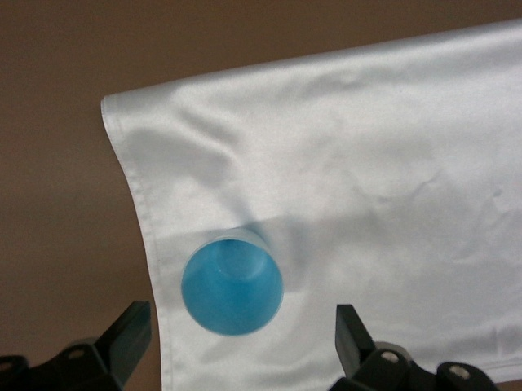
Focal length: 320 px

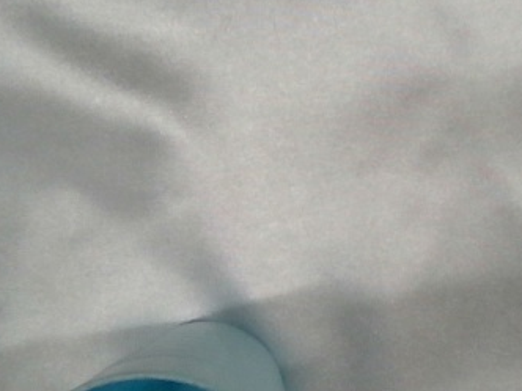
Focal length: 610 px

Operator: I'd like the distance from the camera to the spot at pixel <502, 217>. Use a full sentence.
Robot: The estimated depth of the spot at pixel <502, 217> from the camera is 21.9 centimetres.
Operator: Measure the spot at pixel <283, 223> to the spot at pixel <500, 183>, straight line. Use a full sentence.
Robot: Going straight from the spot at pixel <283, 223> to the spot at pixel <500, 183> covers 8.1 centimetres.
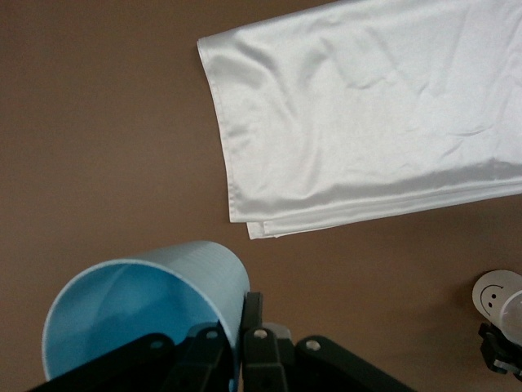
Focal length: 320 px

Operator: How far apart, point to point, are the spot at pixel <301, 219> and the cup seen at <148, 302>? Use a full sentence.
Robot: distance from the spot at pixel <301, 219> to the cup seen at <148, 302> is roughly 39.0 centimetres
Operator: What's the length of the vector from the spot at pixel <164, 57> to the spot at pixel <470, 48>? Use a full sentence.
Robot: The segment joining the spot at pixel <164, 57> and the spot at pixel <470, 48> has a length of 49.5 centimetres.
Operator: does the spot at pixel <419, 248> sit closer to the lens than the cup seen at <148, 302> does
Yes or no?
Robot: No.
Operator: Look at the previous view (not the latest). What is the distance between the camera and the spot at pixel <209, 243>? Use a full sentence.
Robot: The picture puts the spot at pixel <209, 243> at a depth of 22.6 centimetres.
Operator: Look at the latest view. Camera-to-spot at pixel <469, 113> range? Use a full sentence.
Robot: The picture puts the spot at pixel <469, 113> at a depth of 49.7 centimetres.
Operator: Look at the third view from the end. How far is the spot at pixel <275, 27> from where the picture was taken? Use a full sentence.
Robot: Relative to the camera, the spot at pixel <275, 27> sits at a depth of 28.9 centimetres.
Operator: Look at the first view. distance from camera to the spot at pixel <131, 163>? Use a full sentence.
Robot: The depth at the spot at pixel <131, 163> is 29.3 centimetres.
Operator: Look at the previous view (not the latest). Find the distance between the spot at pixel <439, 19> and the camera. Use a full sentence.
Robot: The distance from the camera to the spot at pixel <439, 19> comes out to 21.3 centimetres.
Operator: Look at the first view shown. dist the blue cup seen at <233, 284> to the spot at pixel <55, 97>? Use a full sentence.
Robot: Going straight from the blue cup seen at <233, 284> to the spot at pixel <55, 97> covers 24.4 centimetres.
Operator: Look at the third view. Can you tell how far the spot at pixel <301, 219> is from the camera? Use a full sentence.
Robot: Relative to the camera, the spot at pixel <301, 219> sits at a depth of 54.6 centimetres.
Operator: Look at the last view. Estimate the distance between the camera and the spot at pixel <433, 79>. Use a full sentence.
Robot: The spot at pixel <433, 79> appears at a camera distance of 49.7 centimetres.
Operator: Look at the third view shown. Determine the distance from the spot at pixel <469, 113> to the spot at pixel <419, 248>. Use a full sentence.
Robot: The segment joining the spot at pixel <469, 113> and the spot at pixel <419, 248> has a length of 23.1 centimetres.
